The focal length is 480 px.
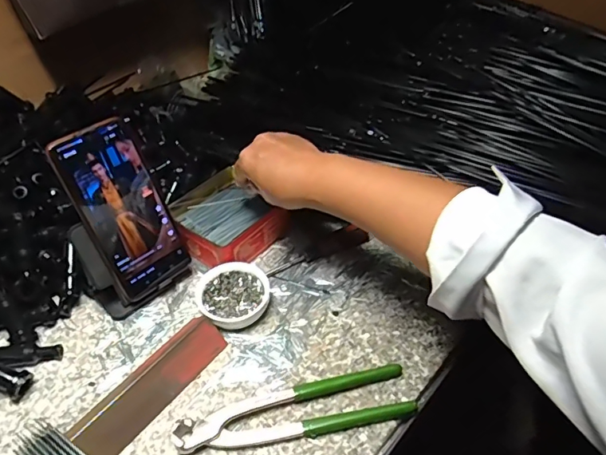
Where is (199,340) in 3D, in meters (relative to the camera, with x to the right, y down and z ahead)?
(-0.096, 0.105, 0.446)

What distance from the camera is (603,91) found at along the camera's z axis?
1.594 feet

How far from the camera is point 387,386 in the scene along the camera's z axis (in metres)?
0.428

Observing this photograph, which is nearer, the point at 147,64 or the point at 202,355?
the point at 202,355

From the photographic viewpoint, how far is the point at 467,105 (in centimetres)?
54.0

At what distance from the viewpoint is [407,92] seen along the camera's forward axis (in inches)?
22.23

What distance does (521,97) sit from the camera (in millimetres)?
515

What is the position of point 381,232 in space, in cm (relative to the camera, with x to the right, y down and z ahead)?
(6.4, 0.4, 39.1)

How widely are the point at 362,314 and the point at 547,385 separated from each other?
0.659 ft

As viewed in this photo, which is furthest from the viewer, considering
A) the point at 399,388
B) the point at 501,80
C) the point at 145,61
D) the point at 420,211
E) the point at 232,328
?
the point at 145,61

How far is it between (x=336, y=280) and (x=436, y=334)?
0.387 feet

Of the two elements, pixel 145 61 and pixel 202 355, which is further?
pixel 145 61

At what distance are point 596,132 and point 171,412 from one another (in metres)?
0.480

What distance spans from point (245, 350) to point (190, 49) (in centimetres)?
49.2

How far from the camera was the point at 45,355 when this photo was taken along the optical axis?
0.446m

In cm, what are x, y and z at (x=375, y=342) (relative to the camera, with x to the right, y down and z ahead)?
(7.0, 11.1, 46.2)

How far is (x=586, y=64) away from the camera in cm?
50.4

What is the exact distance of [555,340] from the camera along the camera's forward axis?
0.294 meters

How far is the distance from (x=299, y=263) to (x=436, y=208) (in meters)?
0.217

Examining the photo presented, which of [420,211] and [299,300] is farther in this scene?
[299,300]

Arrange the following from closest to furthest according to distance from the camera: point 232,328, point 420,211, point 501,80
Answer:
point 420,211, point 232,328, point 501,80

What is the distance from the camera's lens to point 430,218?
35.6 centimetres

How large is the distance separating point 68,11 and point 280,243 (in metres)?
0.356
